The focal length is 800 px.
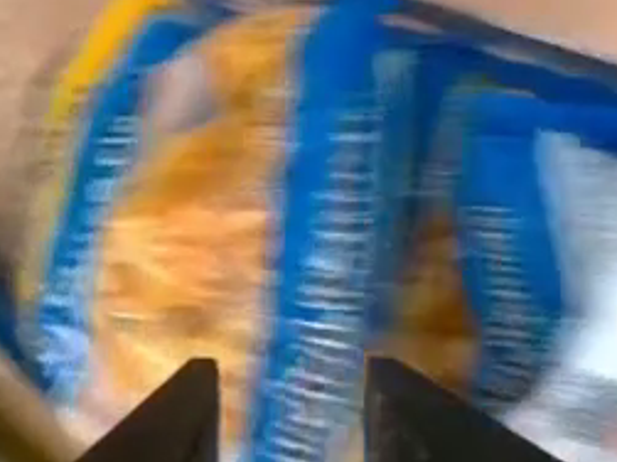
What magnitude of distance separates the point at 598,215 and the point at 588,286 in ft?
0.050

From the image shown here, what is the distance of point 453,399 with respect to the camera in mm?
94

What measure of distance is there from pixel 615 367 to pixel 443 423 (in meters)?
0.105

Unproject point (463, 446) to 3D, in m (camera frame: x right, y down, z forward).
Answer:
(0.015, 0.021, 0.079)

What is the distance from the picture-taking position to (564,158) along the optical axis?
0.182 meters

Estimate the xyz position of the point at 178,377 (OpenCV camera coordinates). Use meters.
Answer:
(-0.016, 0.018, 0.097)

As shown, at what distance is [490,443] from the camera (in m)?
0.081

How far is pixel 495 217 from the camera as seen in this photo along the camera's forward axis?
0.180 metres

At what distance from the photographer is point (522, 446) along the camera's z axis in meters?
0.081

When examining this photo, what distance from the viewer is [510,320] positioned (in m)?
0.181

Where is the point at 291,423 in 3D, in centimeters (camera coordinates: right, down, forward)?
(-0.4, 4.3, 17.9)

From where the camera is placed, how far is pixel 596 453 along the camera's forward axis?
0.182m

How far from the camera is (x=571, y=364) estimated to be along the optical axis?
0.178m

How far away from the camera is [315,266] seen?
0.560ft
